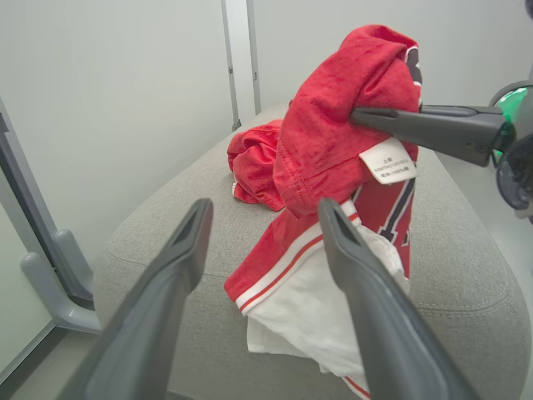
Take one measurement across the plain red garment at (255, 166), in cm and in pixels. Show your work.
Actual size ≈ 10.6 cm
Opposite edges: (254, 127), (256, 203)
Size in the image = √((256 - 254)² + (203 - 127)²) = 76 px
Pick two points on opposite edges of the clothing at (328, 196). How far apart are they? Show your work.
Actual size ≈ 9.4 cm
Opposite edges: (272, 178), (408, 223)
Size in the image = √((408 - 272)² + (223 - 178)²) = 143 px
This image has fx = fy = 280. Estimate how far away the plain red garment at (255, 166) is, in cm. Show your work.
Depth = focal length · actual size / size in the image = 280 · 10.6 / 76 = 39.1 cm
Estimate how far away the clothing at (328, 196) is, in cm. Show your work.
Depth = focal length · actual size / size in the image = 280 · 9.4 / 143 = 18.4 cm
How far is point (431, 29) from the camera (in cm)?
107.7
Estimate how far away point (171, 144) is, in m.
0.976
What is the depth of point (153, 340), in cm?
6.1
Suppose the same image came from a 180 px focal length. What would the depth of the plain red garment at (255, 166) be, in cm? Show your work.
Depth = focal length · actual size / size in the image = 180 · 10.6 / 76 = 25.1 cm
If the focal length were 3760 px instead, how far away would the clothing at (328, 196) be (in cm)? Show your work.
Depth = focal length · actual size / size in the image = 3760 · 9.4 / 143 = 247.2 cm
